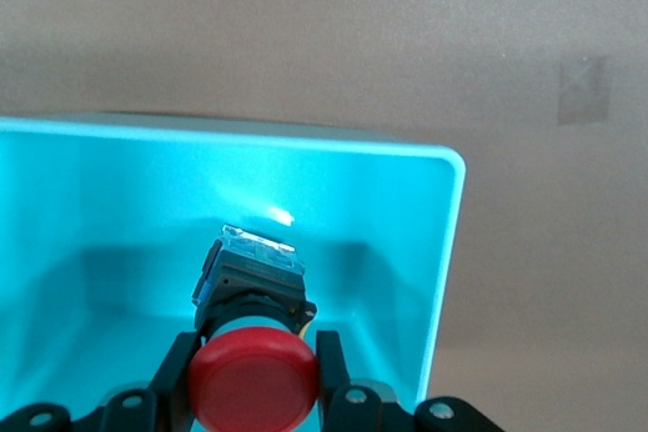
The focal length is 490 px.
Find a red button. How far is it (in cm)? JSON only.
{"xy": [255, 381], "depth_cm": 12.8}
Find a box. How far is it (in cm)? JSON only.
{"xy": [23, 234], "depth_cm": 15.8}
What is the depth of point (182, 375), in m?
0.133
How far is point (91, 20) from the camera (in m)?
0.186
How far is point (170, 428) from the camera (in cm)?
12.4
